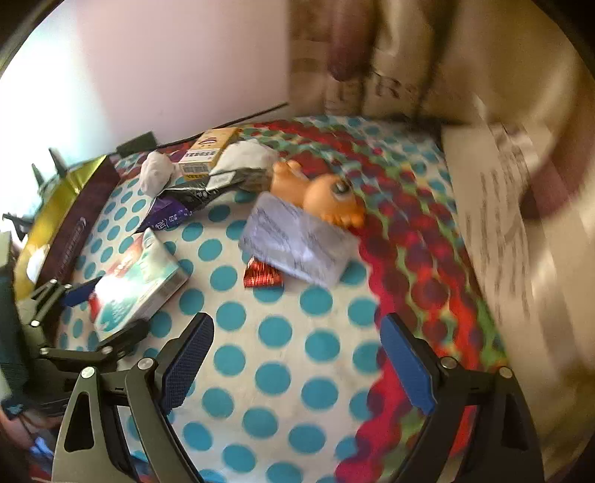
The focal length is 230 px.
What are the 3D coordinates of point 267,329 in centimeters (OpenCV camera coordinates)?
(-2.1, 6.3, 15.4)

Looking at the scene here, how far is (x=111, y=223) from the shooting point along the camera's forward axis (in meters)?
0.235

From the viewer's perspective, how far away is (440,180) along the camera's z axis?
9.32 inches

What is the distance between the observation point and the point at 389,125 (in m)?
0.317

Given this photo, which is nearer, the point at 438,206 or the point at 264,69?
the point at 438,206

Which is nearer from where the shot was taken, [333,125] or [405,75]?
[405,75]

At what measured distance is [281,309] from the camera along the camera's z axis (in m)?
0.163

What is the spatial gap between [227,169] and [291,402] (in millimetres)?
209

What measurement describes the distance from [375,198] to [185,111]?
1.111 ft

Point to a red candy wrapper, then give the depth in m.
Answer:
(260, 277), 0.168 m

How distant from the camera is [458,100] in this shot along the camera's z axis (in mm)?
216

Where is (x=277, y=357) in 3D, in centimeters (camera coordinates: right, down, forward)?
(-1.4, 7.9, 14.2)

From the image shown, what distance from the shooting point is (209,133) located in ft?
0.908

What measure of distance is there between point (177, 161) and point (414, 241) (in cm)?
32.7

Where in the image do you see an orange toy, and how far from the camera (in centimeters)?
(320, 190), 17.0 centimeters

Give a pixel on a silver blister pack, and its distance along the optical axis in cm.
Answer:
(298, 245), 16.0 cm

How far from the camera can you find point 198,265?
0.189 metres

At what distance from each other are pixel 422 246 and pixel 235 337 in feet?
0.562

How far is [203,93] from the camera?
0.294 metres

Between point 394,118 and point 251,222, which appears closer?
point 251,222
